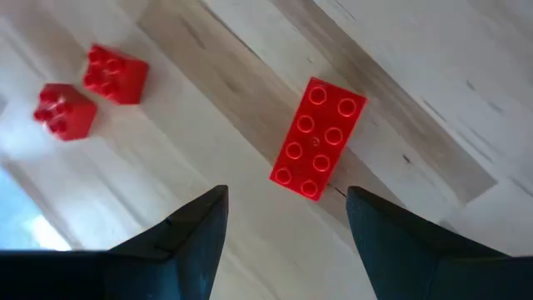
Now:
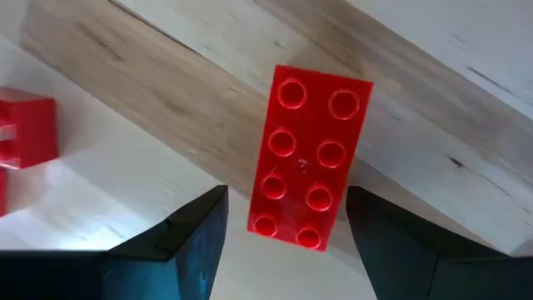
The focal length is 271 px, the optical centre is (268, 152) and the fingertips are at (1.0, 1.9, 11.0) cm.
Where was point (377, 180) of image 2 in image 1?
[356, 162]
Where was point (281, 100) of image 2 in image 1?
[310, 98]
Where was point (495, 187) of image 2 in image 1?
[428, 181]
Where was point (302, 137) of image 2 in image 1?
[318, 122]
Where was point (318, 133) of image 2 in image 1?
[328, 122]
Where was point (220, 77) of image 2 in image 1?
[267, 73]
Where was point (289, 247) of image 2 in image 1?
[294, 195]
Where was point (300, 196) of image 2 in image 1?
[309, 160]
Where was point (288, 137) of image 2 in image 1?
[310, 120]
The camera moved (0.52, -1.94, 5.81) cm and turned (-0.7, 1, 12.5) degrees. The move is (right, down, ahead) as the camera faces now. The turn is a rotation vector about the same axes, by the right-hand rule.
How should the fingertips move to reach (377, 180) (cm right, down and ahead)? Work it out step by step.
Same point in image 1: (356, 162)
Lens distortion: small
Without the rotation = (356, 162) rotated by (0.7, -1, -12.5) degrees = (351, 140)
Shift in y = 140 - 180 = -40 px
Pixels from centre = 140 - 152 = -12 px
Depth = (focal length · move down - pixels from centre · move ahead) / shift = (271 · (-1.94) - (-12) · 5.81) / (-40) = (-525.74 - (-69.72)) / (-40) = -456.02 / (-40) = 11.4 cm
Right of the camera = (x - centre x) · depth / focal length = (377 - 268) · 11.4 / 271 = 4.6 cm
Down from the camera = (y - centre y) · depth / focal length = (180 - 152) · 11.4 / 271 = 1.2 cm
From the fingertips = (right, down, depth) - fingertips = (4.6, 1.2, 11.4) - (1.0, 1.9, 11.0) = (3.6, -0.7, 0.4) cm
Would closing now pinch that exact spot? maybe
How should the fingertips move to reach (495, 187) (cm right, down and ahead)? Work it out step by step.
Same point in image 1: (428, 181)
Lens distortion: small
Without the rotation = (428, 181) rotated by (0.7, -1, -12.5) degrees = (424, 143)
Shift in x = 424 - 495 = -71 px
Pixels from centre = 424 - 268 = 156 px
Depth = (focal length · move right - pixels from centre · move ahead) / shift = (271 · 0.52 - 156 · 5.81) / (-71) = (140.92 - 906.36) / (-71) = -765.44 / (-71) = 10.8 cm
Right of the camera ≈ 9.2 cm
Down from the camera ≈ 1.4 cm
From the fingertips = (right, down, depth) - fingertips = (9.2, 1.4, 10.8) - (1.0, 1.9, 11.0) = (8.2, -0.5, -0.2) cm
Would closing now pinch that exact spot? no
